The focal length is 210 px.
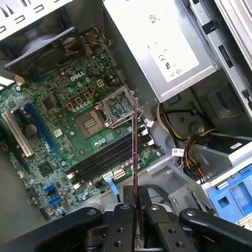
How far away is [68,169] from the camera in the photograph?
14.24 inches

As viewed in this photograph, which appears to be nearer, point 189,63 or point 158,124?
point 189,63

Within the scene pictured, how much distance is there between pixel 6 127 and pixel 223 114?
0.346 metres

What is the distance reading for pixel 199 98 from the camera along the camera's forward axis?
1.255 ft

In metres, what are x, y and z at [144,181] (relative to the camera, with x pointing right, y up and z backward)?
(0.035, -0.106, -0.396)

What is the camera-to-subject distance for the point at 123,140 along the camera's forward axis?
1.212 feet

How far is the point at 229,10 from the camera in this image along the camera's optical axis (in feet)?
0.722

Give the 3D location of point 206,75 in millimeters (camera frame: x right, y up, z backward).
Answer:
(91, 57, -237)

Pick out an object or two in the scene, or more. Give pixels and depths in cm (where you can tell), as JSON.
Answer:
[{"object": "ram", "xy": [135, 152]}, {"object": "power supply", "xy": [163, 47], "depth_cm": 23.3}]

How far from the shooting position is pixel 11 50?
22.8 cm

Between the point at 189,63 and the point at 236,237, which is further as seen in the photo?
the point at 189,63

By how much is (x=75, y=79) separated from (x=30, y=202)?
0.231 m

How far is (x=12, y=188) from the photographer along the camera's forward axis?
0.334m

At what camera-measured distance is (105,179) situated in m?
0.370

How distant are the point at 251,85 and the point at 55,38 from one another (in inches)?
8.67

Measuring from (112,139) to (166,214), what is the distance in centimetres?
26.9

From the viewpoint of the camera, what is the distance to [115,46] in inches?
11.71

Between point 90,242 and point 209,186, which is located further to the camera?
point 209,186
